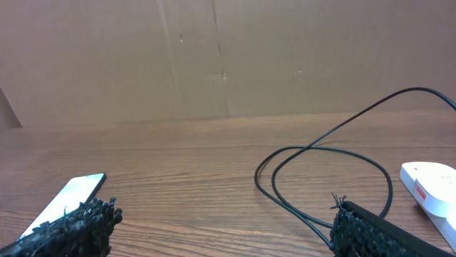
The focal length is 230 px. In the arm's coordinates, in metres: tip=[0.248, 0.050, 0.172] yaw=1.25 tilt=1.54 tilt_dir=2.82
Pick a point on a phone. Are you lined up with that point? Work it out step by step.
Phone: pixel (78, 192)
Where the gripper would land if it went straight down: below the picture
Offset right in the picture ≈ -0.299 m
Offset up in the picture ≈ 0.252 m
Picture right, in the arm's axes = (cos(yaw), sin(yaw)) = (cos(1.25), sin(1.25)) = (0.315, 0.949)
Picture up, in the arm's axes = (-sin(yaw), cos(yaw)) = (-0.949, 0.315)
Move = offset right · picture right + offset up · picture up = -0.299 · (0.315, 0.949) + 0.252 · (-0.949, 0.315) = (-0.333, -0.204) m
Goal = tip + move = (0.248, 0.050) + (-0.333, -0.204) = (-0.085, -0.154) m
Distance to move = √((-0.333)² + (-0.204)²) = 0.391 m
Lined up (within 0.02 m)? 0.391 ≥ 0.02, so no
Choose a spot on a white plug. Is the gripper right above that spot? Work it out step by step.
White plug: pixel (428, 178)
Where the gripper would land if it went straight down: below the picture
Offset right in the picture ≈ 0.227 m
Offset up in the picture ≈ 0.153 m
Picture right, in the arm's axes = (cos(yaw), sin(yaw)) = (cos(1.25), sin(1.25)) = (0.315, 0.949)
Picture up, in the arm's axes = (-sin(yaw), cos(yaw)) = (-0.949, 0.315)
Move = offset right · picture right + offset up · picture up = 0.227 · (0.315, 0.949) + 0.153 · (-0.949, 0.315) = (-0.074, 0.264) m
Goal = tip + move = (0.248, 0.050) + (-0.074, 0.264) = (0.174, 0.314) m
Distance to move = √((-0.074)² + 0.264²) = 0.274 m
Lined up (within 0.02 m)? 0.274 ≥ 0.02, so no
